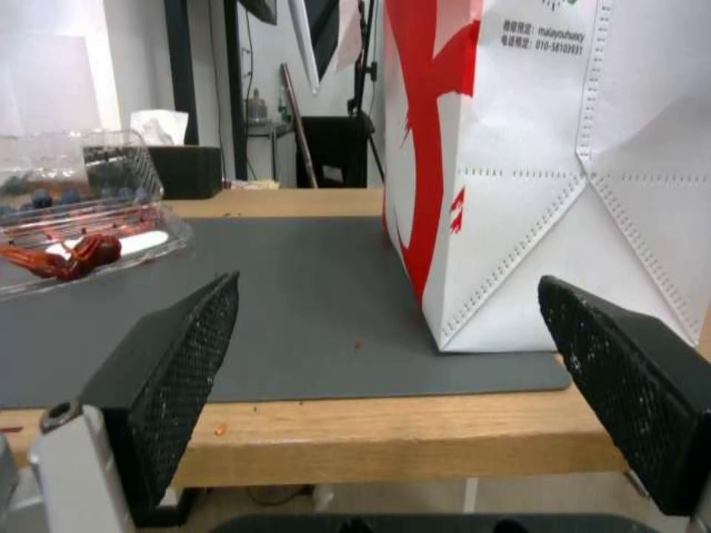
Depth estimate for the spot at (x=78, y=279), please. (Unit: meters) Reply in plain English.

0.376m, roughly.

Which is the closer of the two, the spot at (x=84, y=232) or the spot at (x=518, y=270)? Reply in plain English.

Pretty sure it's the spot at (x=518, y=270).

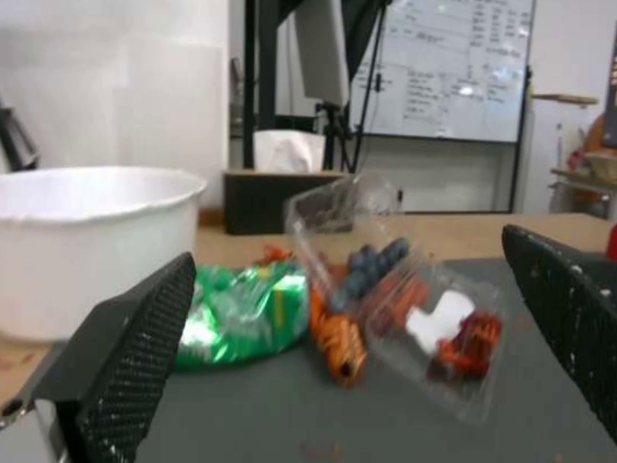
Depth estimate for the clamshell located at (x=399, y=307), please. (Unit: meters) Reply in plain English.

0.362m, roughly.

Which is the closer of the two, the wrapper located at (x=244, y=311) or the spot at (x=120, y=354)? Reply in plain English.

Pretty sure it's the spot at (x=120, y=354).

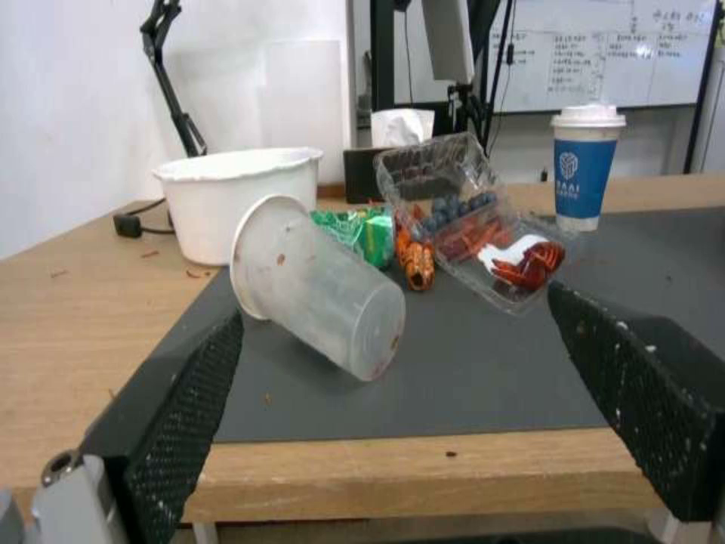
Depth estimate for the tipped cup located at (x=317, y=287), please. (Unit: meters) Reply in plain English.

0.263m, roughly.

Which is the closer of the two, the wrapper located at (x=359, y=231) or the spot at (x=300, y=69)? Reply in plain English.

Pretty sure it's the wrapper located at (x=359, y=231).

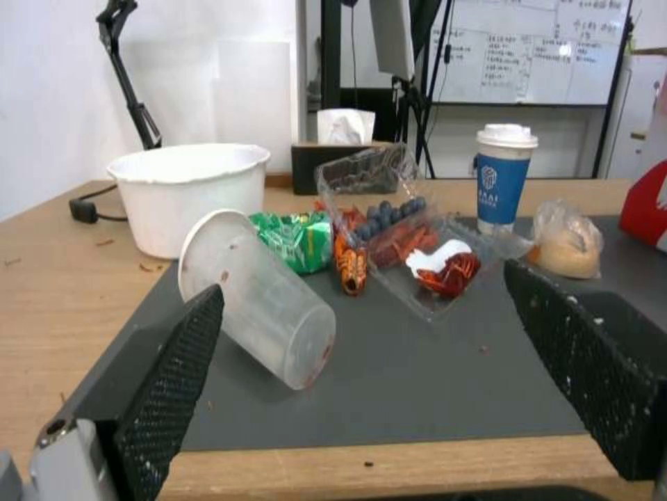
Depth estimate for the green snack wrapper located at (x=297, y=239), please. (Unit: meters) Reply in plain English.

0.418m, roughly.

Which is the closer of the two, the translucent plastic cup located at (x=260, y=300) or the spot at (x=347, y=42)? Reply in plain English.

Pretty sure it's the translucent plastic cup located at (x=260, y=300).

